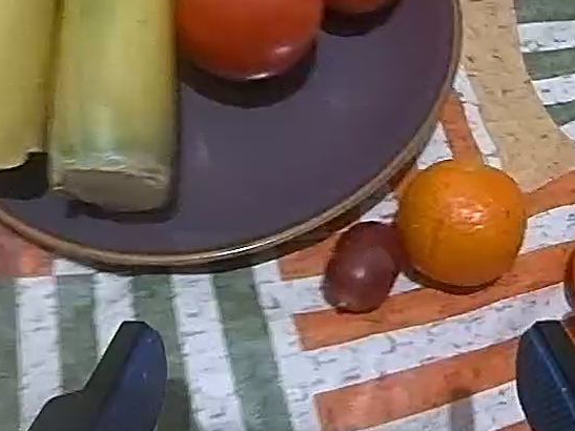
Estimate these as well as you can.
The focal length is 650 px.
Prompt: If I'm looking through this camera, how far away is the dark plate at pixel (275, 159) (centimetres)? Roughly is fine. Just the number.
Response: 20

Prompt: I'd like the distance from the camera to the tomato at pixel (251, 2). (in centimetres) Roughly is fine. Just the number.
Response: 18

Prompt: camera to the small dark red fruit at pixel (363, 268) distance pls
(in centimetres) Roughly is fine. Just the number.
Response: 17

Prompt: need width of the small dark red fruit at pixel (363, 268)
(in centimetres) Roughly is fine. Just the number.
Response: 2

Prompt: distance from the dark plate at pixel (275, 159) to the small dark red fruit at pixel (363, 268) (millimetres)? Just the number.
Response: 50

